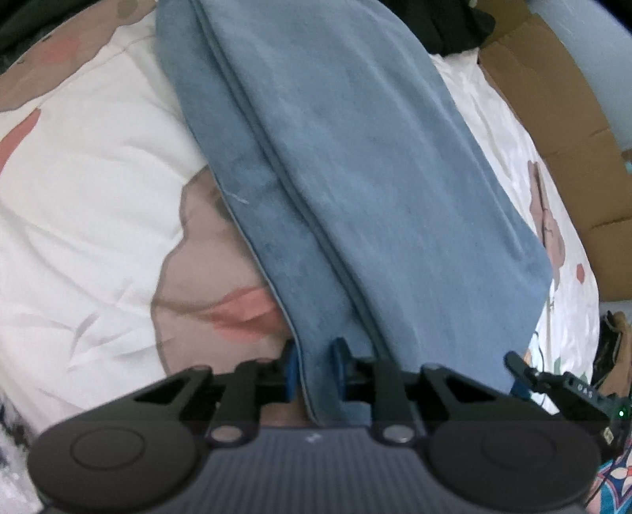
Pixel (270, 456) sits 0.051 meters from the camera.
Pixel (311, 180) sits 0.151 meters from the camera.
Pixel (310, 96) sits 0.161 meters from the camera.
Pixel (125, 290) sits 0.126 meters from the camera.
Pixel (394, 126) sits 0.190 meters from the camera.
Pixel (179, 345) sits 0.132 meters from the camera.
